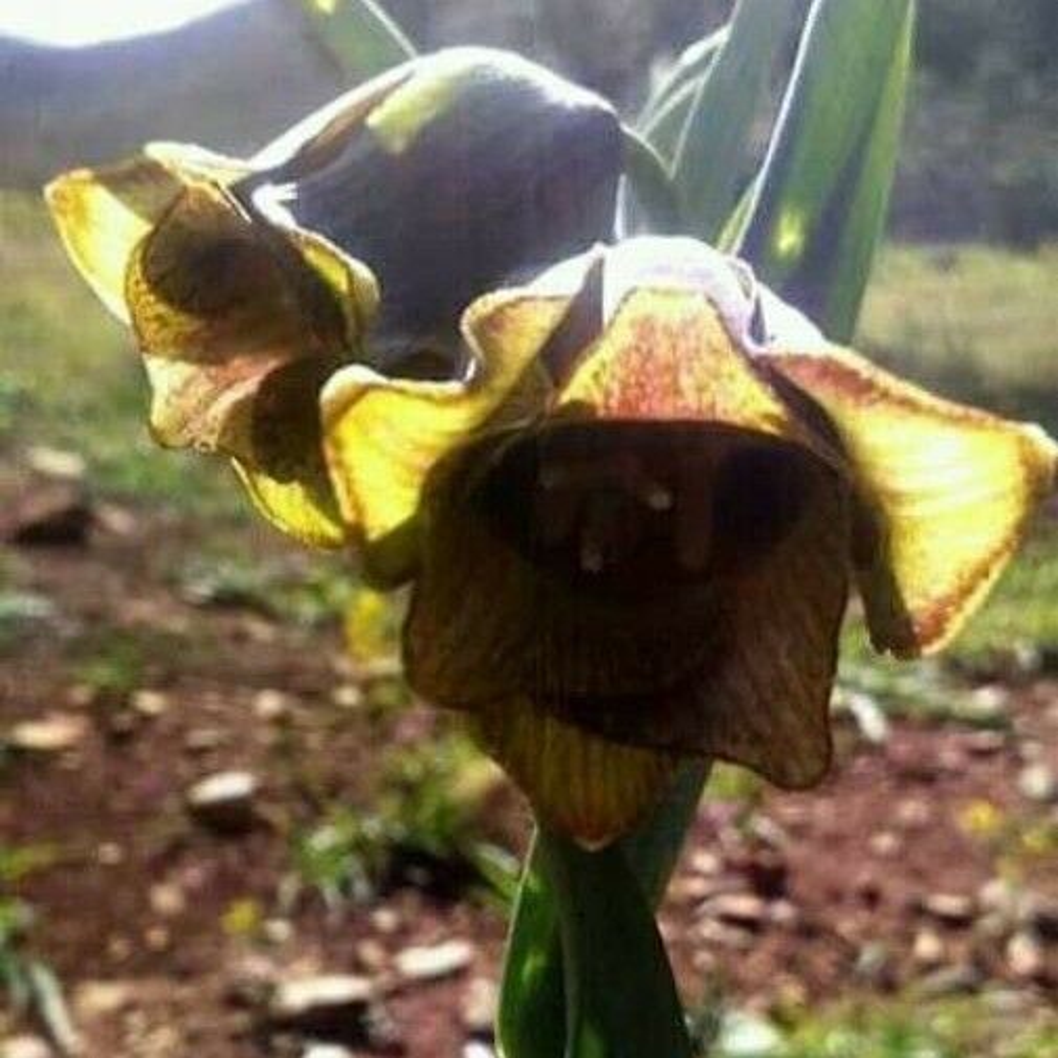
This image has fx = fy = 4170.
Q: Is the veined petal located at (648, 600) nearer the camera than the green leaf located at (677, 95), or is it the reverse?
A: The veined petal is closest.
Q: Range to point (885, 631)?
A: Close to 0.221 m.
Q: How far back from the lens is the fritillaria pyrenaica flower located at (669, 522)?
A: I'd estimate 0.230 m.
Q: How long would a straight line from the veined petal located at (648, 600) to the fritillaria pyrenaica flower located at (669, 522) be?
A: I get 0.004 m.
